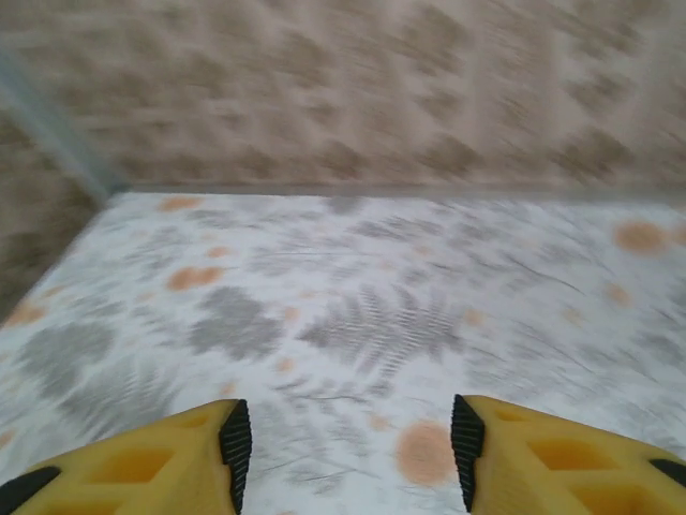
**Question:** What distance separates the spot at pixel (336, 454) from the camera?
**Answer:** Roughly 334 mm

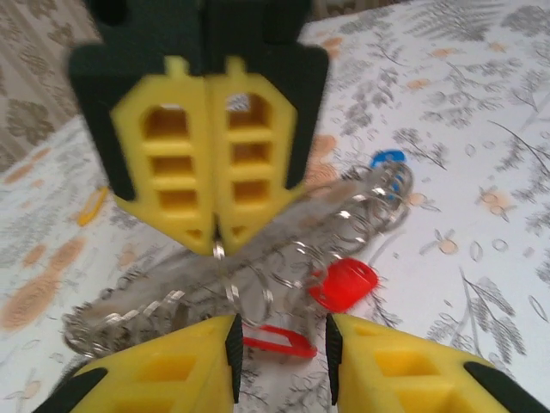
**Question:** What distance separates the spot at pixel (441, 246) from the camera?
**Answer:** Roughly 170 mm

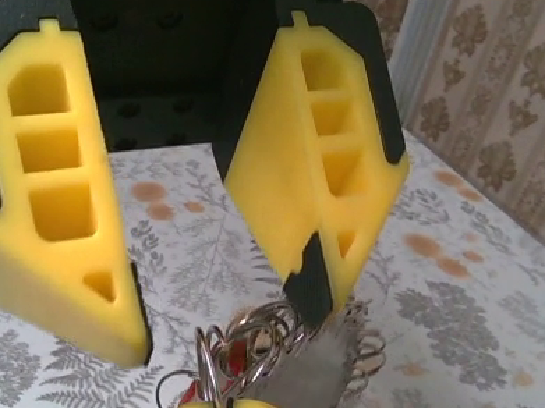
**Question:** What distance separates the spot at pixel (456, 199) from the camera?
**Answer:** Roughly 713 mm

